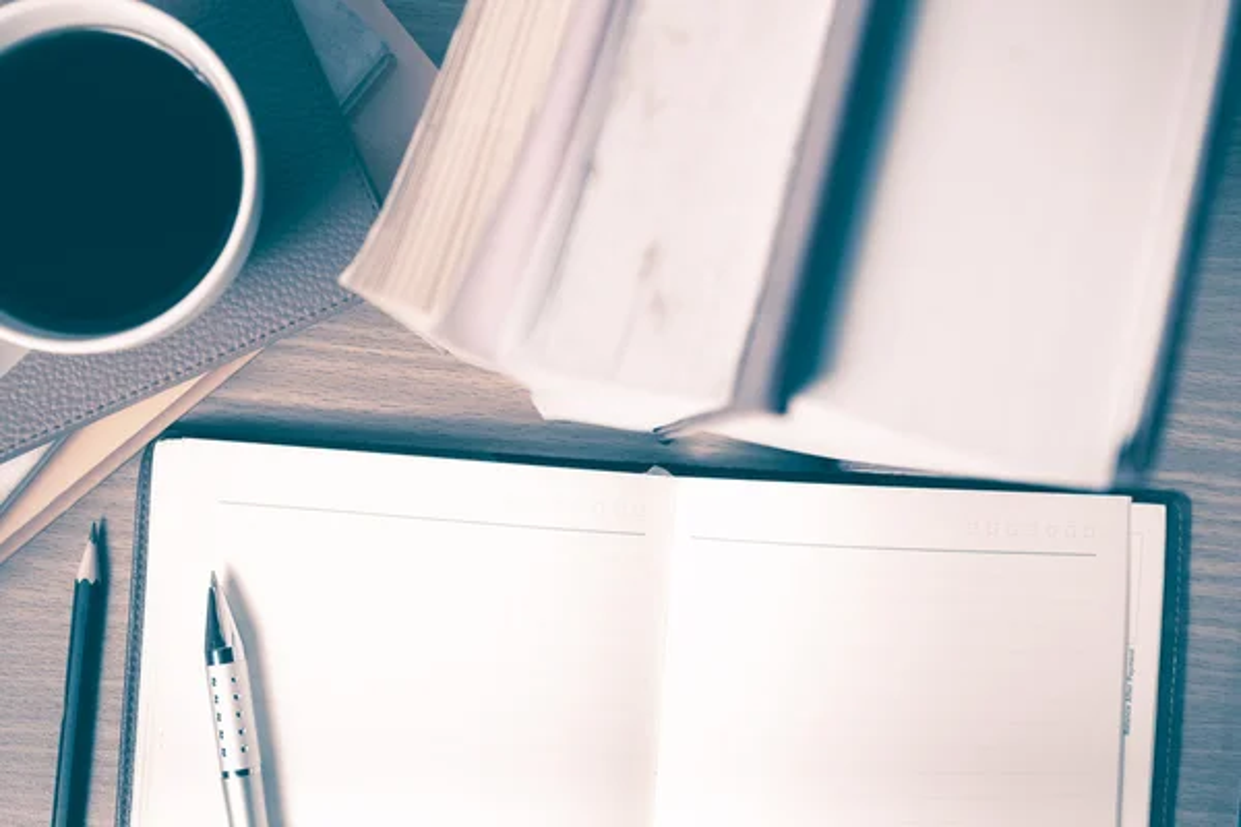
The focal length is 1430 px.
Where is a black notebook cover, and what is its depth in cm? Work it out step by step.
Position in the image: (1167, 641)
Edge pixels: (133, 608), (1184, 617)
Apparent size = sqrt((1184 - 133)^2 + (617 - 608)^2) = 1051 px
True size ≈ 30.0 cm
Distance from the camera = focal length * true size / apparent size = 1430 * 30.0 / 1051 = 40.8 cm
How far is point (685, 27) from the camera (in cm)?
27.2
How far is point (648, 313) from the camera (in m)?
0.273
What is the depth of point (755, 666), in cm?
40.3
